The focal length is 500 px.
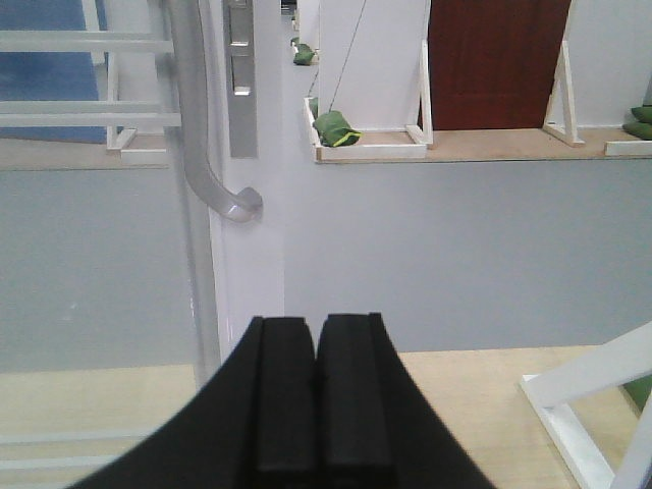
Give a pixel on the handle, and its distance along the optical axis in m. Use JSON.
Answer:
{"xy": [209, 168], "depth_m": 0.460}

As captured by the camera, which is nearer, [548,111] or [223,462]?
[223,462]

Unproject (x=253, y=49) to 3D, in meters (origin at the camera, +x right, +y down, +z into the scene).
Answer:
(-0.053, -0.152, 0.444)

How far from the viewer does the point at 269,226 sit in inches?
20.76

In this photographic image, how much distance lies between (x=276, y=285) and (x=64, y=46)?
31.0cm

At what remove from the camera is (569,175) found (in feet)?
8.353

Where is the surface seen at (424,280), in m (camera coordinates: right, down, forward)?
(0.375, 0.200, 1.698)

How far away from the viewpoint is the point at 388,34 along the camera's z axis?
2.880 meters

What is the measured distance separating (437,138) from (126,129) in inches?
107.60

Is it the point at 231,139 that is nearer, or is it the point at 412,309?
the point at 231,139

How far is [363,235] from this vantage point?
1.977 m

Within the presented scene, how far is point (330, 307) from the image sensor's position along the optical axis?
1.569 m

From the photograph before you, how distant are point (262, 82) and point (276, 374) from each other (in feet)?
1.306

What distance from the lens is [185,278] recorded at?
548 mm

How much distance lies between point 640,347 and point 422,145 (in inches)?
76.84

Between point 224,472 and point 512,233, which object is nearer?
point 224,472

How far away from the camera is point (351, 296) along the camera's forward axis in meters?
1.607

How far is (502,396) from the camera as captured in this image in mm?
1218
